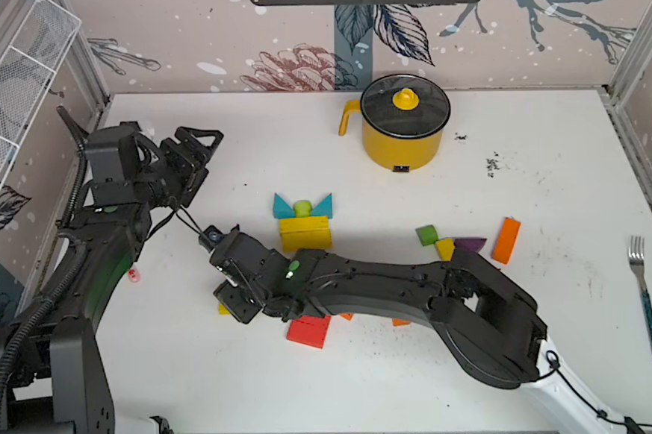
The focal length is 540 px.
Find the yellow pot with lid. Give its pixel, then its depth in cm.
(405, 115), 110.1 cm
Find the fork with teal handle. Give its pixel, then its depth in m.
(636, 244), 0.962 m
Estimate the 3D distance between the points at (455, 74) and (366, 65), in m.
0.205
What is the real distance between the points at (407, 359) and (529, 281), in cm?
26.9
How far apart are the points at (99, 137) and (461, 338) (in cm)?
49.2
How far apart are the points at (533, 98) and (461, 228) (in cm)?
40.8
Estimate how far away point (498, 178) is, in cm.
108.5
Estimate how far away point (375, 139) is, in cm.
101.1
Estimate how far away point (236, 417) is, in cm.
82.0
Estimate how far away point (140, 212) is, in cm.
66.3
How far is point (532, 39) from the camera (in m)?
1.174
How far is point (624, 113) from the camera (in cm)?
125.0
